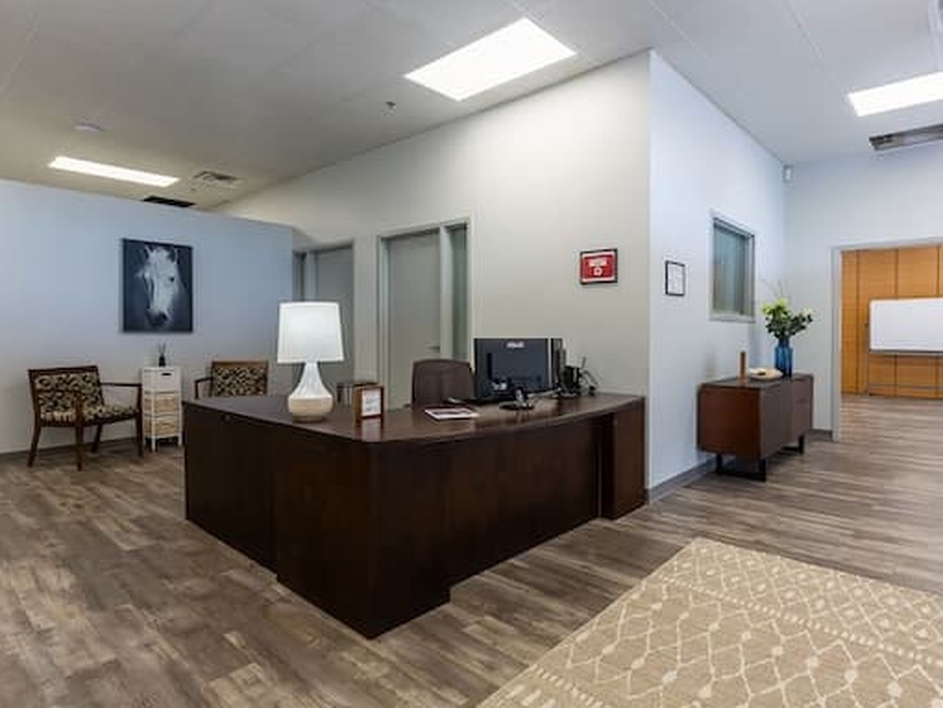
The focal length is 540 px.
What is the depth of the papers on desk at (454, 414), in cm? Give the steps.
Endpoints: (426, 414), (477, 412)
Physical span: about 27.4 cm
Span in the image = sqrt((477 - 426)^2 + (414 - 412)^2) = 51 px
Distance from the camera = focal length * physical span / span in the image = 540 * 27.4 / 51 = 290.1 cm
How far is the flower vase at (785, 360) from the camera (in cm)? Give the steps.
Endpoints: (783, 338), (783, 377)
Physical span: about 38.3 cm
Span in the image = 377 - 338 = 39 px
Distance from the camera = focal length * physical span / span in the image = 540 * 38.3 / 39 = 530.3 cm
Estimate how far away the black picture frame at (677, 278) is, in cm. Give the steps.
Endpoints: (675, 261), (675, 296)
Physical span: about 27.3 cm
Span in the image = 296 - 261 = 35 px
Distance from the camera = focal length * physical span / span in the image = 540 * 27.3 / 35 = 421.2 cm
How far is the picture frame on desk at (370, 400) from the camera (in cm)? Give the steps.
Endpoints: (368, 383), (368, 420)
Physical span: about 17.3 cm
Span in the image = 420 - 383 = 37 px
Distance from the camera = focal length * physical span / span in the image = 540 * 17.3 / 37 = 252.5 cm
